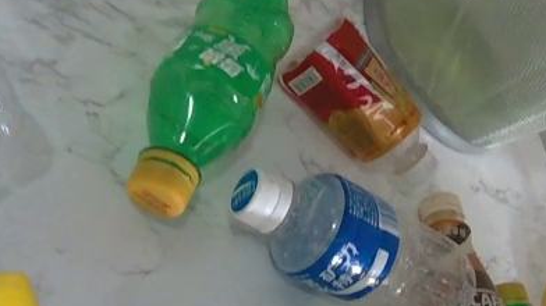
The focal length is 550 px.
If I crop the image to keep only what lies left of the gripper, will the yellow cap @ (x=162, y=181) still be in the crop?
(a) no
(b) yes
b
Gripper's trailing side when heading for the yellow cap @ (x=162, y=181), camera view: right or left?
(a) left
(b) right
b
After mirroring the image left-to-right, which would appear higher, the yellow cap @ (x=162, y=181) or the translucent bottle @ (x=336, y=237)?
(a) the yellow cap
(b) the translucent bottle
a
